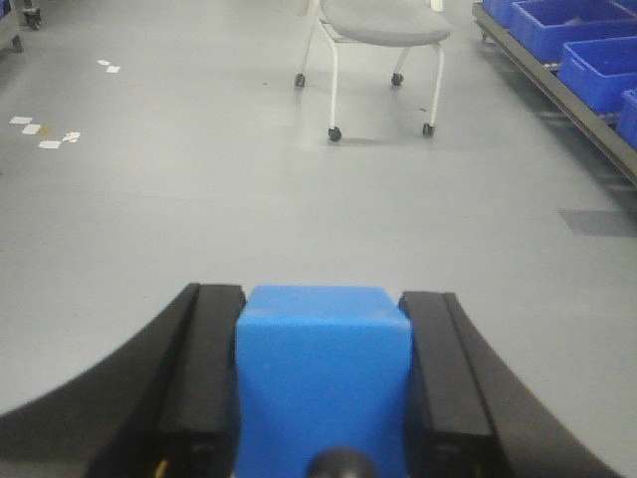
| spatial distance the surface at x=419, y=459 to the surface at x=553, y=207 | 1.89 m |
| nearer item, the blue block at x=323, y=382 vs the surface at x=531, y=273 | the blue block at x=323, y=382 |
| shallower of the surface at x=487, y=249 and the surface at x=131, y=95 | the surface at x=487, y=249 |
